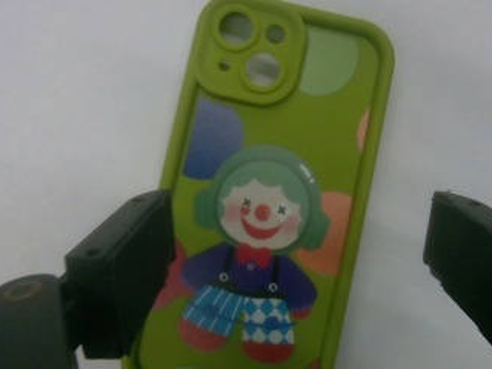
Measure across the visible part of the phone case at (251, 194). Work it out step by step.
Actual span ≈ 7.6 cm
Opposite edges: (161, 176), (362, 217)
Span in pixels = √((362 - 161)² + (217 - 176)²) = 205 px
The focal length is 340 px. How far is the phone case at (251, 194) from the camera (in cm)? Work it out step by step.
Distance from the camera = focal length · actual span / span in pixels = 340 · 7.6 / 205 = 12.6 cm
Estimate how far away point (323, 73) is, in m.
0.13
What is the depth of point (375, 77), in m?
0.13
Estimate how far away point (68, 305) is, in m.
0.06
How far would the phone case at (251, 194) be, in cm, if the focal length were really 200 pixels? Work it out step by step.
Distance from the camera = focal length · actual span / span in pixels = 200 · 7.6 / 205 = 7.4 cm
